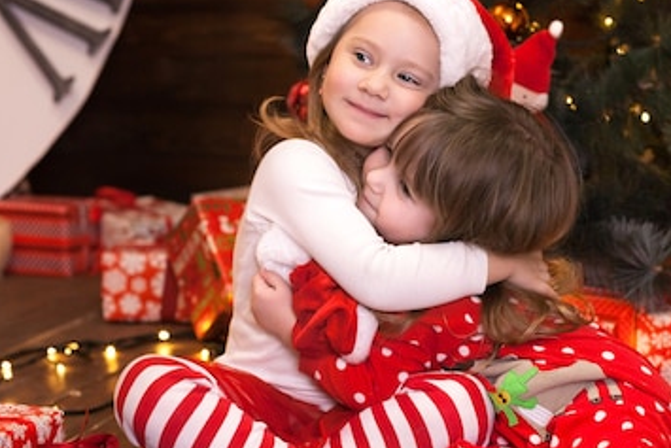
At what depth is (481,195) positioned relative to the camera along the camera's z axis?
1.77 m

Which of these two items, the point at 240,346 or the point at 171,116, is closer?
the point at 240,346

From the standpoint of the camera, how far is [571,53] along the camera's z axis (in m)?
2.79

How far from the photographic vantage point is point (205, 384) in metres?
1.76

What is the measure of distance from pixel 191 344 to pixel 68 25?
92 cm

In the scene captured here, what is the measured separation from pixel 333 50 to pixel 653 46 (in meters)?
0.77

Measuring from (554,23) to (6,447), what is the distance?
1138 millimetres

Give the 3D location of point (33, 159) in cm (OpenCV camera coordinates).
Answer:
(-65, -14, 329)

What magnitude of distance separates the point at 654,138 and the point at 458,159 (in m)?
0.85

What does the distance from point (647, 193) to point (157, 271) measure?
0.94 m

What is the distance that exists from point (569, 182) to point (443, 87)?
0.21m

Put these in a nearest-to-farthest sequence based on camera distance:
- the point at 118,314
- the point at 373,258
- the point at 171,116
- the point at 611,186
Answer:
the point at 373,258, the point at 611,186, the point at 118,314, the point at 171,116

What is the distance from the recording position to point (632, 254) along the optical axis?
7.72 feet

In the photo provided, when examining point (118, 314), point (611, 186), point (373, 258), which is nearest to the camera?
point (373, 258)

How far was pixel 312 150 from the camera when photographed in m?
1.85

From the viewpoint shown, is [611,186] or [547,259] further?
[611,186]

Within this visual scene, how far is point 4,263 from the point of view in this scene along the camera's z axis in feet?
10.8

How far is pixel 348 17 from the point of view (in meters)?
1.93

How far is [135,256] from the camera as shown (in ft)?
9.39

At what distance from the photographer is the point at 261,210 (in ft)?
6.19

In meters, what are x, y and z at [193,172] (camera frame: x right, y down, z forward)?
(-0.33, -0.12, 3.58)

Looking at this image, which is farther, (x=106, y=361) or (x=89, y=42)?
(x=89, y=42)

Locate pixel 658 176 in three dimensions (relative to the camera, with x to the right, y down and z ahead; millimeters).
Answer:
(523, -77, 2441)
